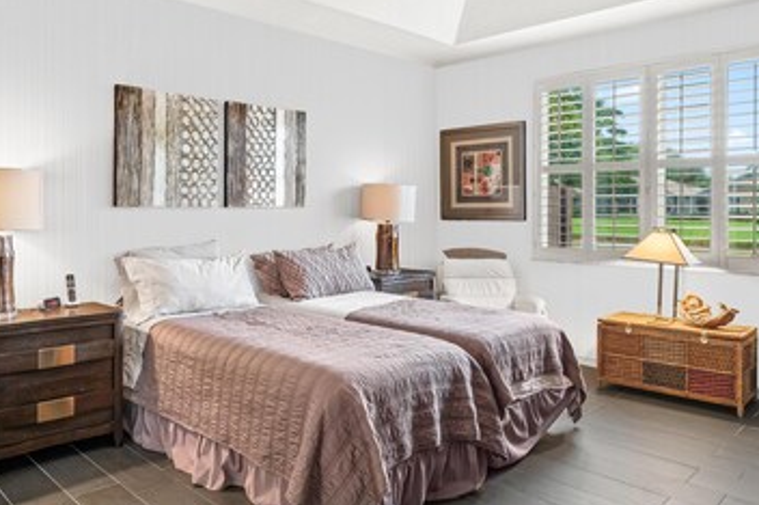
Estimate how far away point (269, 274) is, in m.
4.293
